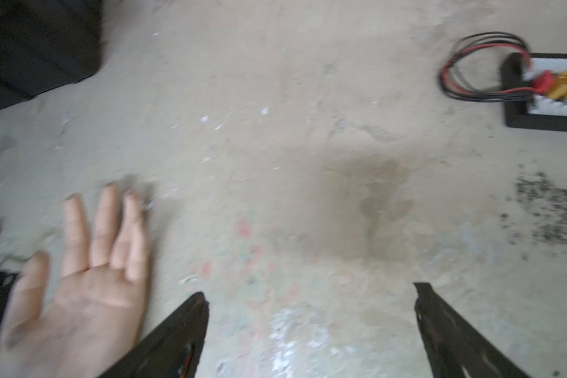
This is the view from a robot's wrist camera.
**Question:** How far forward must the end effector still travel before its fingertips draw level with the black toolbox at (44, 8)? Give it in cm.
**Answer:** about 23.5 cm

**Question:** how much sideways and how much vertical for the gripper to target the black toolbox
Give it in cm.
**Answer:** 29.7 cm left, 13.0 cm up

